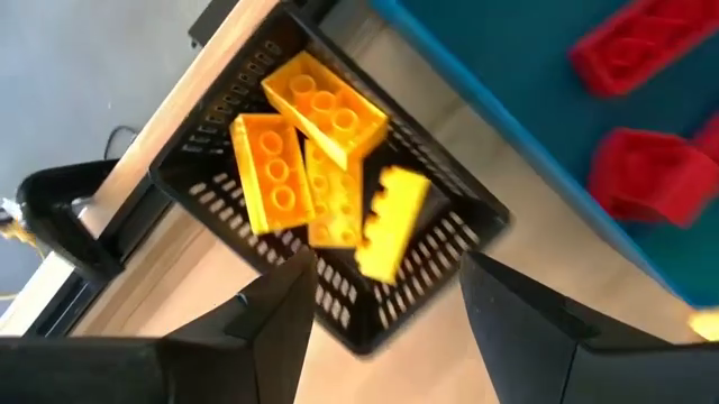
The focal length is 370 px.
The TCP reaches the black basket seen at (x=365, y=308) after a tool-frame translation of 0 in to the left, 3 in down and 4 in forward.
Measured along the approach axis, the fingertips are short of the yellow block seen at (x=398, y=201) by 4 in.
